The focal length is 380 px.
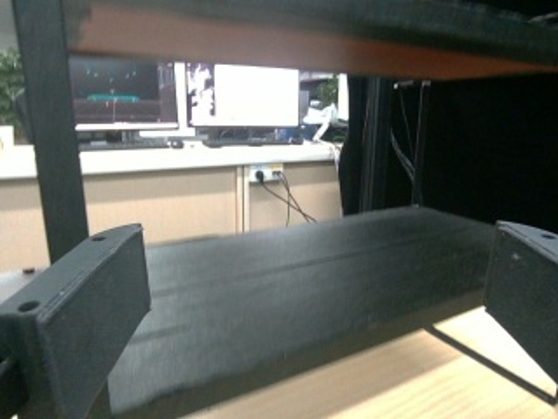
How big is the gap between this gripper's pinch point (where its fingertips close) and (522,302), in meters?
0.054

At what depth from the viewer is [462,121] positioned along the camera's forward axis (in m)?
1.181

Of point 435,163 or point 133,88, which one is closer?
point 435,163

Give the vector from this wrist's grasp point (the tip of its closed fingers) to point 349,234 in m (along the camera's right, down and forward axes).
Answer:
(0.053, 0.015, 0.230)

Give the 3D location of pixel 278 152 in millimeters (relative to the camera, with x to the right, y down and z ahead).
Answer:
(-3, -258, 1731)

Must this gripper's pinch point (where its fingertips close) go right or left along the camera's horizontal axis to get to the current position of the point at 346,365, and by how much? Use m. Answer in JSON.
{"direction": "right", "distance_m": 0.063}

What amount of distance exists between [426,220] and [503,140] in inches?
34.84

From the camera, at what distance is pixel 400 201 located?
145.5 cm

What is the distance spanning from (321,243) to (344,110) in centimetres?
171.8

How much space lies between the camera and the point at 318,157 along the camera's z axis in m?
1.800

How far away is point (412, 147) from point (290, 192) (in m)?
0.687

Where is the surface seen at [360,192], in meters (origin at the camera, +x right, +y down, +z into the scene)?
(0.341, -0.069, 1.587)

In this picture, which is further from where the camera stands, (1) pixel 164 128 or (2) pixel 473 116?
(1) pixel 164 128

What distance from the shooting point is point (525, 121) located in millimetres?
1026

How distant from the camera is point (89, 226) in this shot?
139.5 cm

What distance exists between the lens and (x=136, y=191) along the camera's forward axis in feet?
4.741

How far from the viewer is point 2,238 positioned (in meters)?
1.280

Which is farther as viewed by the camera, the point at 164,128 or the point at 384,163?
the point at 164,128

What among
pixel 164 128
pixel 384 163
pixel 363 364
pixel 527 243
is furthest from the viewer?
pixel 164 128

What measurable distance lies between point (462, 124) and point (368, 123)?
0.334 meters

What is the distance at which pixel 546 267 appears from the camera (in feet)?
0.253

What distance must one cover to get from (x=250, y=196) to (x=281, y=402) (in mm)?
1436

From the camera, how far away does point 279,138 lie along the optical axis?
193.3cm

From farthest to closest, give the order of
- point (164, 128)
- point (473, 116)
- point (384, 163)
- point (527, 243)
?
point (164, 128) > point (384, 163) > point (473, 116) > point (527, 243)

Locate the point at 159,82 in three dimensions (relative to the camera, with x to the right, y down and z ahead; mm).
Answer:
(-539, -572, 1722)

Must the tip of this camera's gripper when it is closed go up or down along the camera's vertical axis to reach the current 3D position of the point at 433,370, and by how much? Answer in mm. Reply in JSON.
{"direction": "down", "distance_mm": 168}

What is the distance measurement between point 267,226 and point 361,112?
70.9 centimetres
